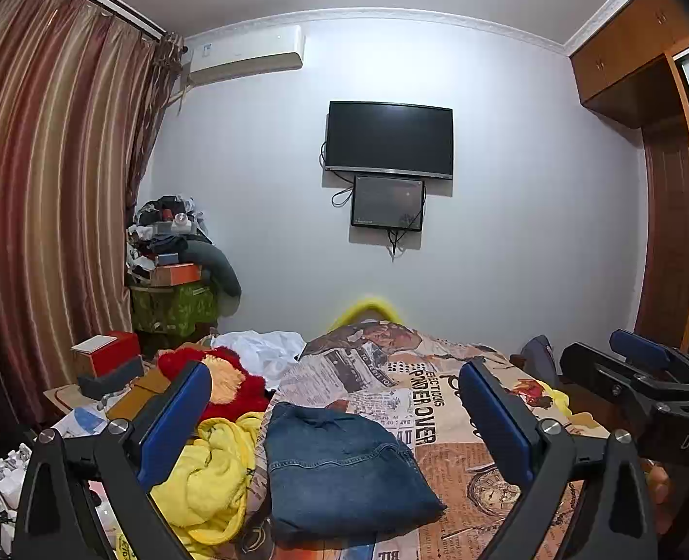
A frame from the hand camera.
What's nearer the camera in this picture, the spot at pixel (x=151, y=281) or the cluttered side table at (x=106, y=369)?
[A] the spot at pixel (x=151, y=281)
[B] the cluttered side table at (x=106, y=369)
[B]
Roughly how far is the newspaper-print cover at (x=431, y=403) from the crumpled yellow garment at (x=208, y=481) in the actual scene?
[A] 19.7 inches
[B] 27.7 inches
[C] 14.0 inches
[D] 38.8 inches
[A]
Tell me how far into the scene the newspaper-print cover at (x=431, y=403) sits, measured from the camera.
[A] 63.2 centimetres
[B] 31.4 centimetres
[A]
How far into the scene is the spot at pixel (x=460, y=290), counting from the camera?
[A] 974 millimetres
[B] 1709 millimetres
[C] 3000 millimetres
[B]
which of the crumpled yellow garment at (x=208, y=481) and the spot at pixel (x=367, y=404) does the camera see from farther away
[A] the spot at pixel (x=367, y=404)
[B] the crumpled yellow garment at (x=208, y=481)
[A]
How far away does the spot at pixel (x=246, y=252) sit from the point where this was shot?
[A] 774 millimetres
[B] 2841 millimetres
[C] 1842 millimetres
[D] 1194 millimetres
[C]
